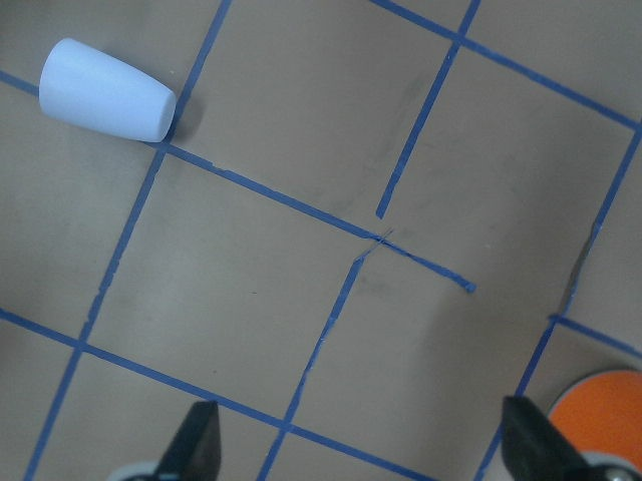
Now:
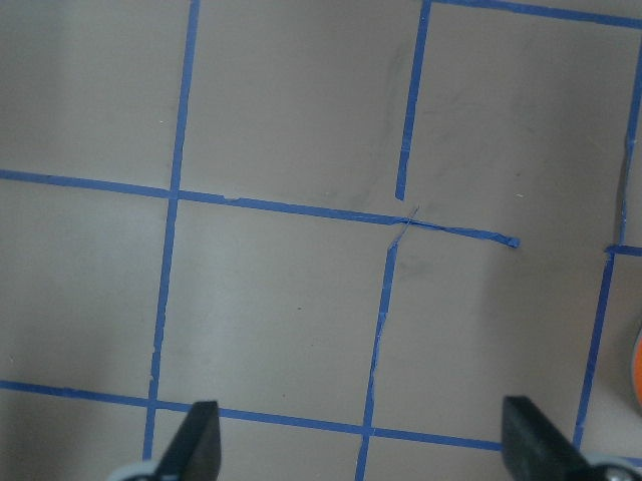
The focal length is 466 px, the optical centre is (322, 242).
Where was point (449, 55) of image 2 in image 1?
[463, 98]
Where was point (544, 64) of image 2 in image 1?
[543, 134]
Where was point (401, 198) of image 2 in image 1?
[380, 217]
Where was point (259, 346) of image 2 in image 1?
[204, 318]
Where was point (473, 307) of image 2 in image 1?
[417, 336]
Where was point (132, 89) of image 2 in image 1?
[153, 32]
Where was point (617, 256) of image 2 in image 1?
[557, 325]
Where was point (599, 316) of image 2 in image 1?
[525, 376]
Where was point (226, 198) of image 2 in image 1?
[213, 166]
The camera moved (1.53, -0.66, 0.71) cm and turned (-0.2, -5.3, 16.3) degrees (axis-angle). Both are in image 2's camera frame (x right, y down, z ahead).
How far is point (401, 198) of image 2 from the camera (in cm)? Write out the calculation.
In image 1: (380, 217)
Lens distortion: small
With the camera's turn undone = (380, 217) rotated by (0.2, 5.3, -16.3) degrees = (414, 193)
Parallax in x = 414 - 401 = 13 px
Pixels from centre = 414 - 322 = 92 px
Depth = (focal length * move right - pixels from centre * move ahead) / parallax = (466 * 1.53 - 92 * 0.71) / 13 = (712.98 - 65.32) / 13 = 647.66 / 13 = 49.8 cm
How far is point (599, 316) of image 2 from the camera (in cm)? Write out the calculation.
In image 1: (525, 376)
Lens distortion: small
With the camera's turn undone = (525, 376) rotated by (0.2, 5.3, -16.3) degrees = (609, 309)
Parallax in x = 609 - 599 = 10 px
Pixels from centre = 609 - 322 = 287 px
Depth = (focal length * move right - pixels from centre * move ahead) / parallax = (466 * 1.53 - 287 * 0.71) / 10 = (712.98 - 203.77) / 10 = 509.21 / 10 = 50.9 cm
